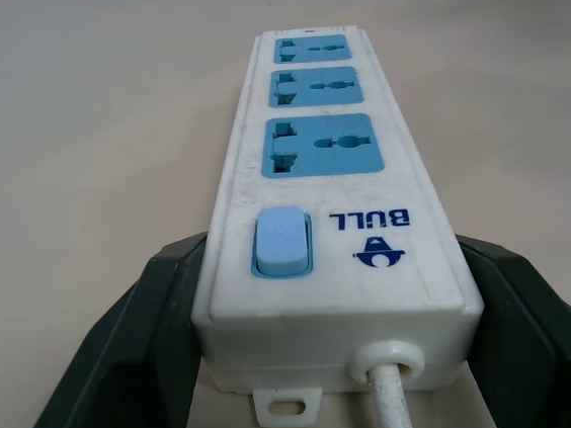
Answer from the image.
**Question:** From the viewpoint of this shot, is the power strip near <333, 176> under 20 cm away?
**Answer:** yes

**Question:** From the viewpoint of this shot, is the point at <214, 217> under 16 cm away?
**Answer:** yes

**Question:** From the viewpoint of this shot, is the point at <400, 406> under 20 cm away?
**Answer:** yes

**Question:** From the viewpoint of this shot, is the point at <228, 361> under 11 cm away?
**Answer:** yes

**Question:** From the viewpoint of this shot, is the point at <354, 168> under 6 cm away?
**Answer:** no

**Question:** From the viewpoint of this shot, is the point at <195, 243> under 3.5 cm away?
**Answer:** no

